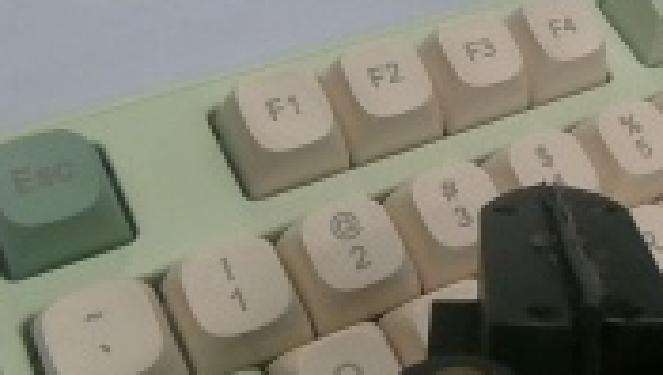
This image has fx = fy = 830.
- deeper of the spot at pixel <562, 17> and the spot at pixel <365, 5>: the spot at pixel <365, 5>
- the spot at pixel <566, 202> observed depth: 98 millimetres
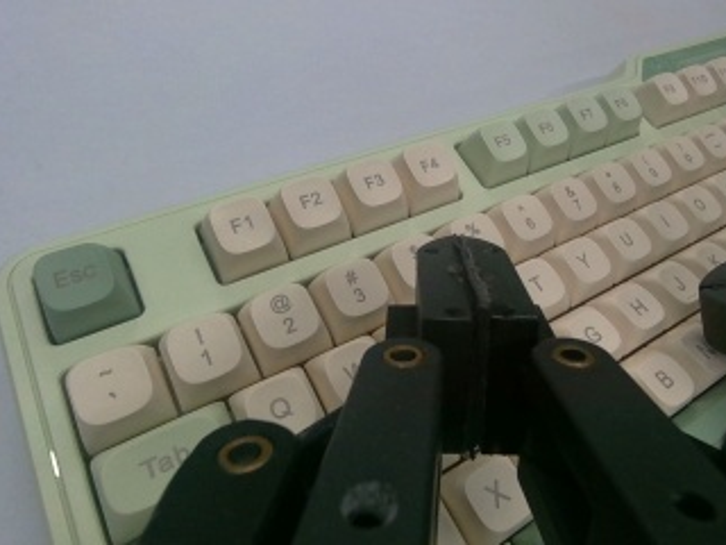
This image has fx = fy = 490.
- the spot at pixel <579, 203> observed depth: 147 millimetres
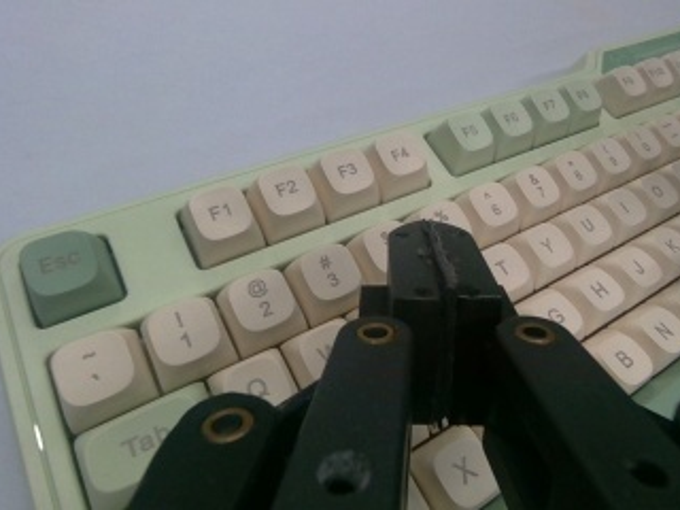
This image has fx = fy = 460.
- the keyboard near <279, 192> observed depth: 128 millimetres
